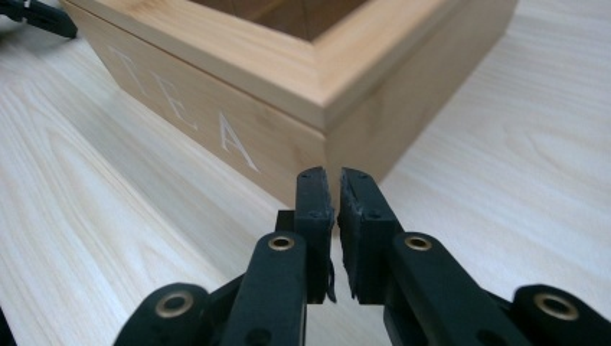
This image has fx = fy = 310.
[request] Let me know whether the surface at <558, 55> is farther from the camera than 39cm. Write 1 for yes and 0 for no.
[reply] 0
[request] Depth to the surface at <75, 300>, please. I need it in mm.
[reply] 155mm.
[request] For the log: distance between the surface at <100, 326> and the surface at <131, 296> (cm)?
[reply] 1.7cm.
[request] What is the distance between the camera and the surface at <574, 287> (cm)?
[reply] 13.4cm.
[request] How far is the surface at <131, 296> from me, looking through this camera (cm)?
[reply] 15.3cm.
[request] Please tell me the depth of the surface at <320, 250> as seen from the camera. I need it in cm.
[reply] 7.7cm.
